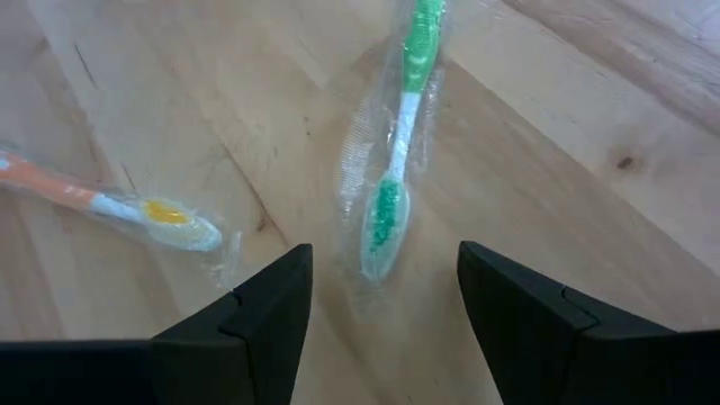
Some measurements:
Q: pointing at the orange toothbrush at (x=107, y=203): required horizontal and vertical move
A: 11 cm to the left and 0 cm up.
Q: how should the end effector move to reach the green toothbrush at (x=396, y=158), relative to itself
A: Travel 0 cm to the right, 2 cm up and 3 cm forward.
Q: Would the hand remain short of the orange toothbrush at (x=107, y=203) following a 8 cm forward move along its axis?
A: No
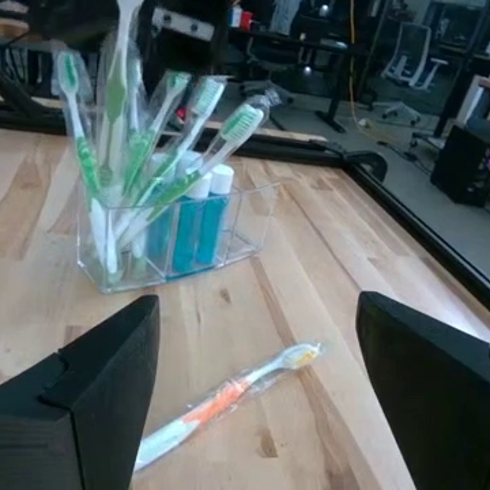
Q: Would the hand remain short of the toothbrushing station at (x=161, y=237) following a 10 cm forward move along its axis?
A: Yes
